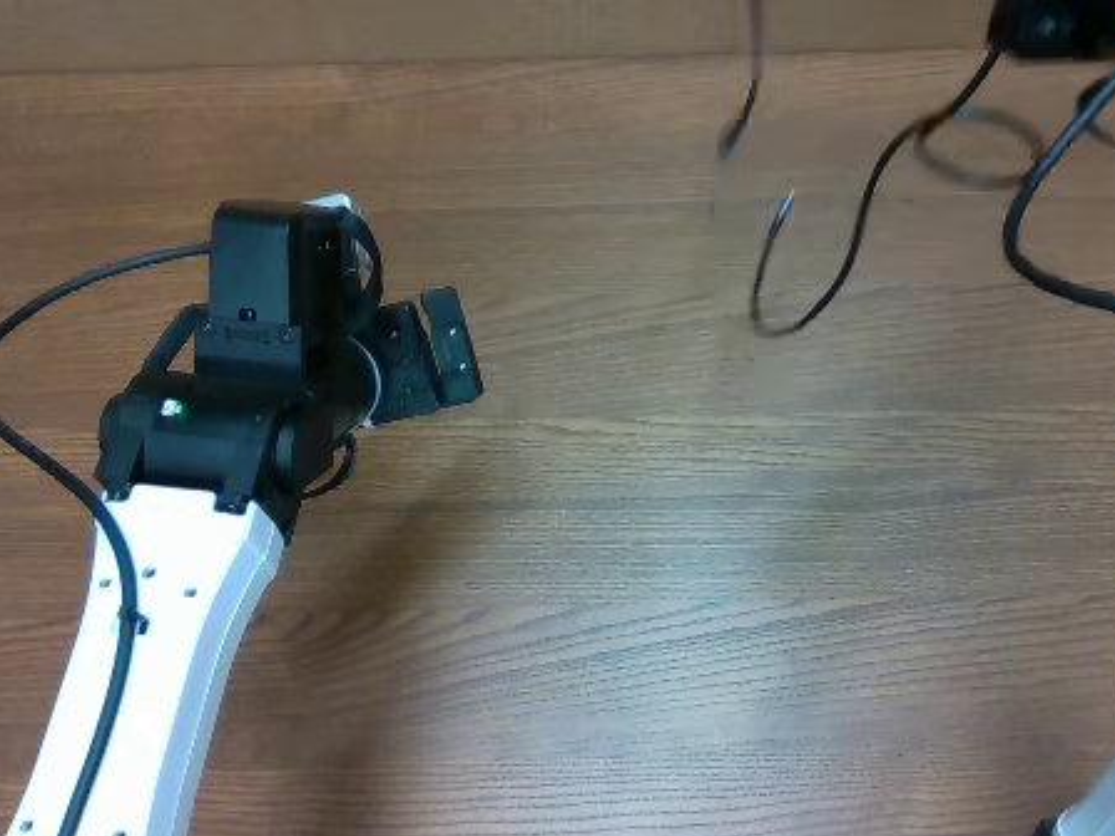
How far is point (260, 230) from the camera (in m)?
0.509
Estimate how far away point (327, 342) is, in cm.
59.7
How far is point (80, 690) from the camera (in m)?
0.423
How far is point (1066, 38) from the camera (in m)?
0.478
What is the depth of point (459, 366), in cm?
66.2
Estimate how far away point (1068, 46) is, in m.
0.481
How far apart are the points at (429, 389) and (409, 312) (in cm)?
4.5
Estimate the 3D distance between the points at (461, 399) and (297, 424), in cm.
18.9
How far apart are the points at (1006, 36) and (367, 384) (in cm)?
35.6
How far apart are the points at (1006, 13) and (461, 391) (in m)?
0.352
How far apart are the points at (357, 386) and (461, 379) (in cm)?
8.2
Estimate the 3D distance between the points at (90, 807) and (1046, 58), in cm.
47.6
